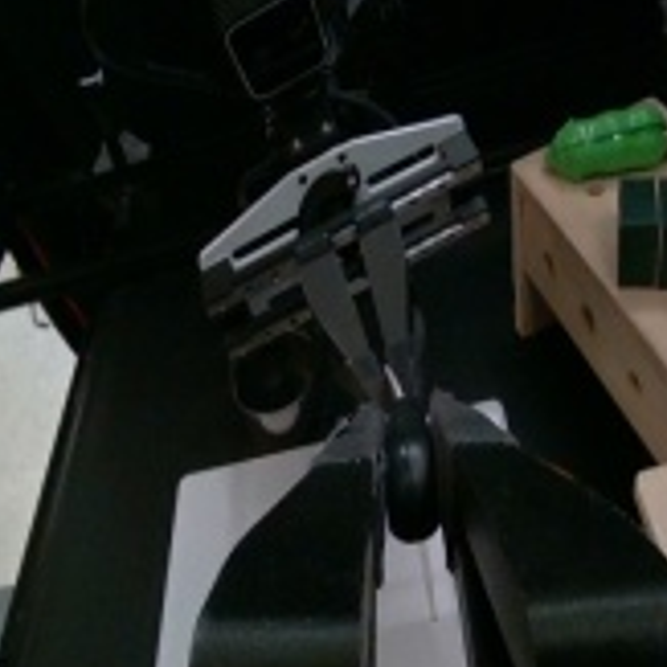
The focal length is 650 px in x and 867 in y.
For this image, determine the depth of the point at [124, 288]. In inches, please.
That's 27.9 in.
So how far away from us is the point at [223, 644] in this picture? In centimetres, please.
Maybe 7.4 cm.
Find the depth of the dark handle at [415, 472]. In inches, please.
4.9 in from the camera.
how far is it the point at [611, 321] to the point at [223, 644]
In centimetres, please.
The distance is about 36.2 cm.
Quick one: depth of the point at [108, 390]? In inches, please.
Its depth is about 24.4 in.
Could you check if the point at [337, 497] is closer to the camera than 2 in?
No.
